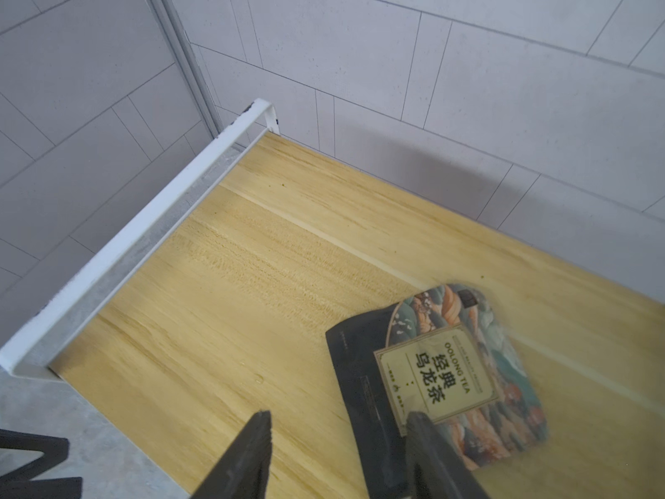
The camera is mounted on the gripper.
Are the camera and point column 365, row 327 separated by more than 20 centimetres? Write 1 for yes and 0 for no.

0

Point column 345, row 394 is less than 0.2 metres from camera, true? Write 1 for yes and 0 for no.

1

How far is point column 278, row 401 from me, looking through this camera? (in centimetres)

It's 13.5 centimetres away.

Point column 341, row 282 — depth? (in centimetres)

Point column 341, row 282 sits about 16.5 centimetres away.

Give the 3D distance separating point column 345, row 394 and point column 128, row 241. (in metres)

It comes to 0.138 metres.

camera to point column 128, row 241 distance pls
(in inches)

About 6.1 inches.

